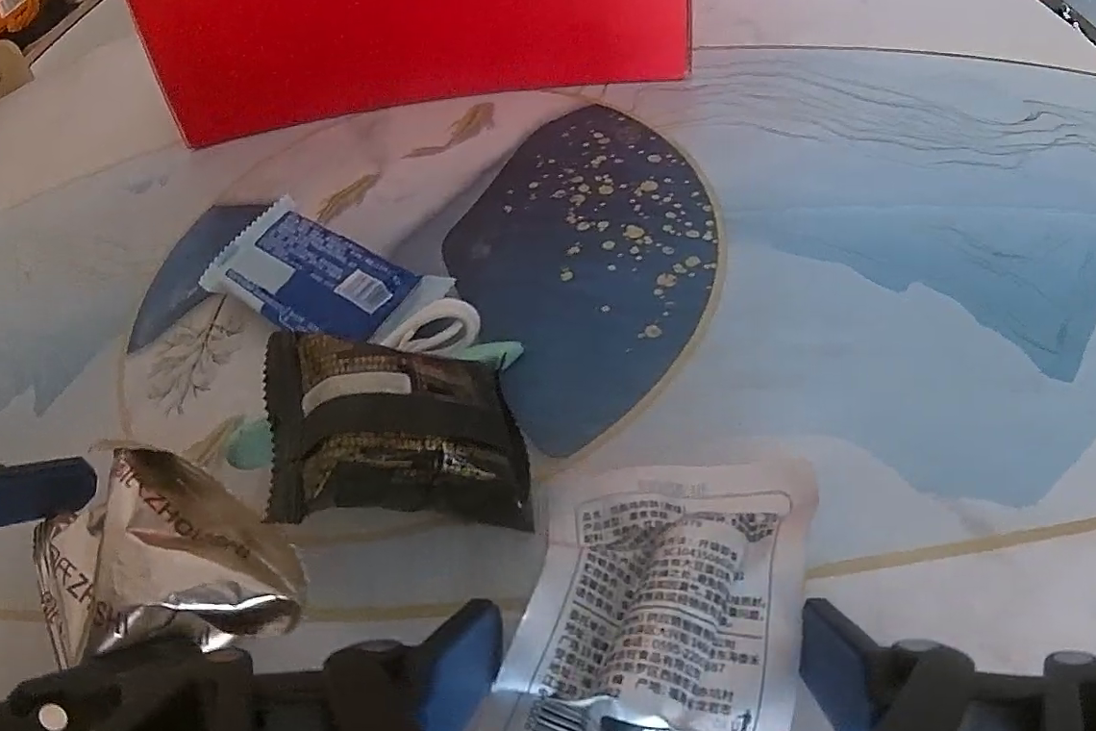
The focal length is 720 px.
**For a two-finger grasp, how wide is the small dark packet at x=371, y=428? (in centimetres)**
3.9 centimetres

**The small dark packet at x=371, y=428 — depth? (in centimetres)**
15.6 centimetres

